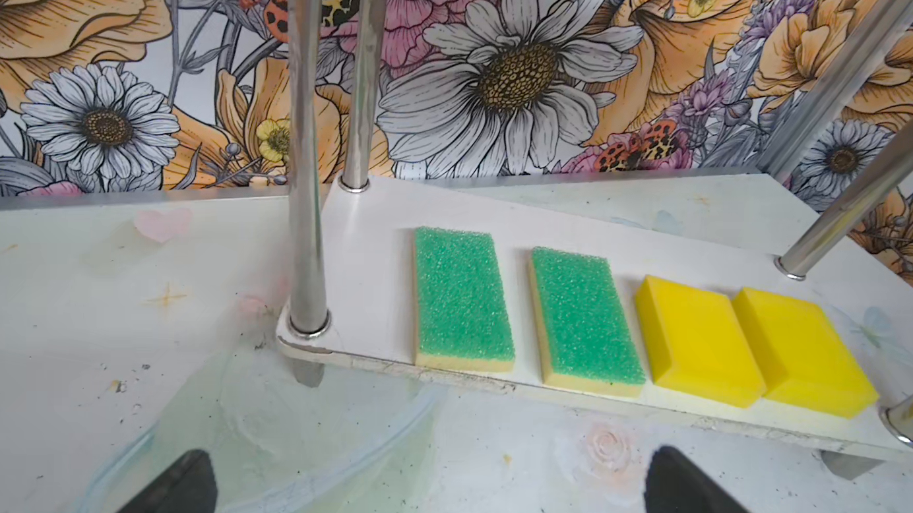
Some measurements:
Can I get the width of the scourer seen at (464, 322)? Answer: Approximately 6.7 centimetres.
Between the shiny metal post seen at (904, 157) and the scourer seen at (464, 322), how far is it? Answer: Approximately 39.8 centimetres.
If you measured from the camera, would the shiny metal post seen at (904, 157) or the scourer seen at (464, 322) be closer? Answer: The scourer.
